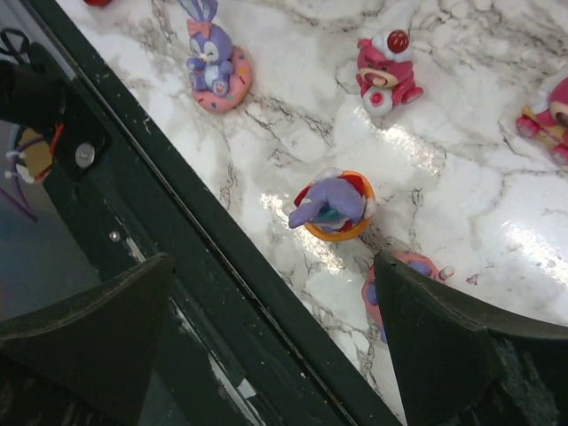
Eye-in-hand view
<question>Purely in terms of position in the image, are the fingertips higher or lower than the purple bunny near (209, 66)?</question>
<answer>Lower</answer>
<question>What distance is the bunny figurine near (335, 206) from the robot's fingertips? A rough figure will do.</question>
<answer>6 cm</answer>
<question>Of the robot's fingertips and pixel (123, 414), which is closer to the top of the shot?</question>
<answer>The robot's fingertips</answer>
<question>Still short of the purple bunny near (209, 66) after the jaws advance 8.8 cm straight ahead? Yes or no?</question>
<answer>Yes</answer>
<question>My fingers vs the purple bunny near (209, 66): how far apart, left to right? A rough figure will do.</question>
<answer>6 cm left</answer>
